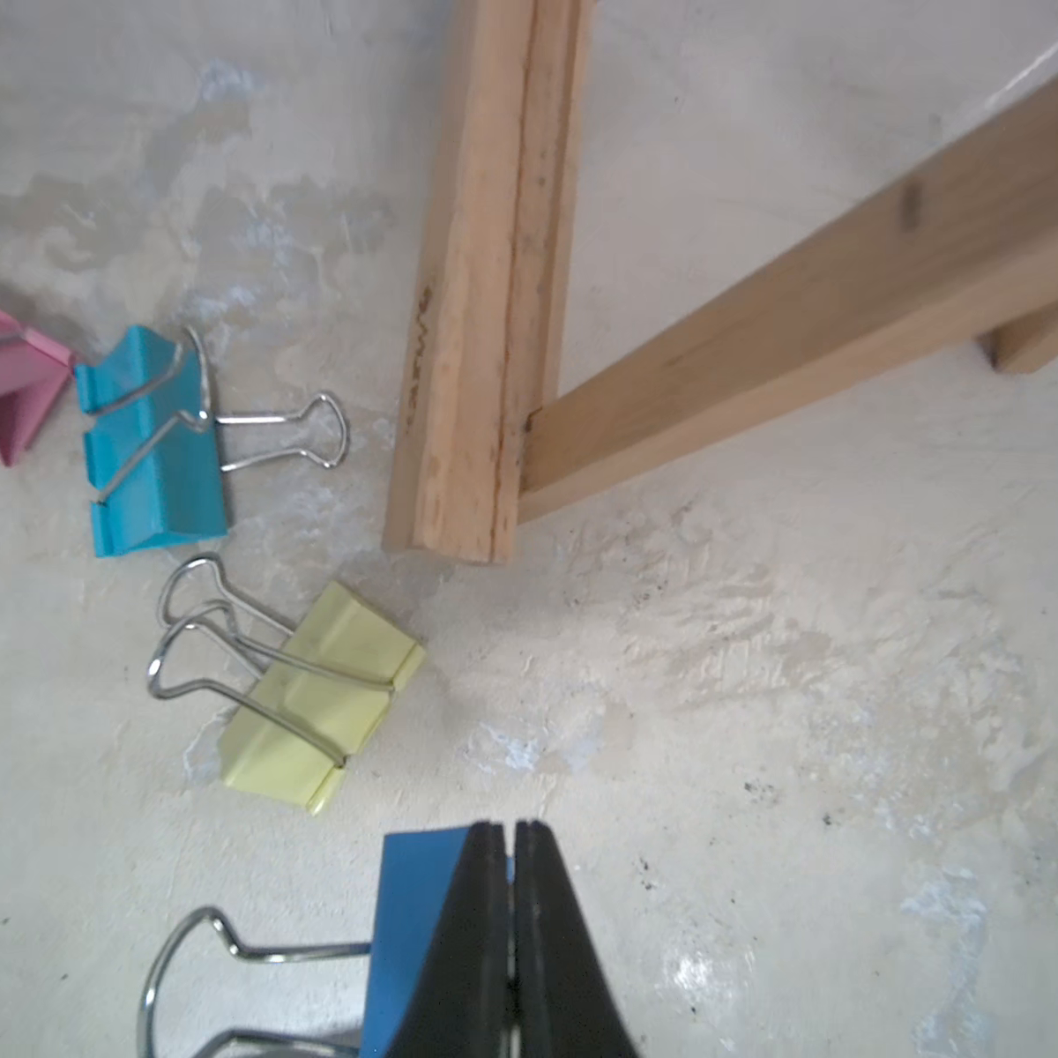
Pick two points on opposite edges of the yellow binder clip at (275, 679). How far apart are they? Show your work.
Physical size ≈ 7.0 cm
Endpoints: (159, 601), (366, 740)
Size in the image = √((366 - 159)² + (740 - 601)²) = 249 px
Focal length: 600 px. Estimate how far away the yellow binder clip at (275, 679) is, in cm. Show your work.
Depth = focal length × physical size / size in the image = 600 × 7.0 / 249 = 16.9 cm
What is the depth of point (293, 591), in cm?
17.6
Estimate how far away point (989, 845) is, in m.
0.204
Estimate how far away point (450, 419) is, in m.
0.128
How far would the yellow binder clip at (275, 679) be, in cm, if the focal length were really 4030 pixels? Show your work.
Depth = focal length × physical size / size in the image = 4030 × 7.0 / 249 = 113.3 cm
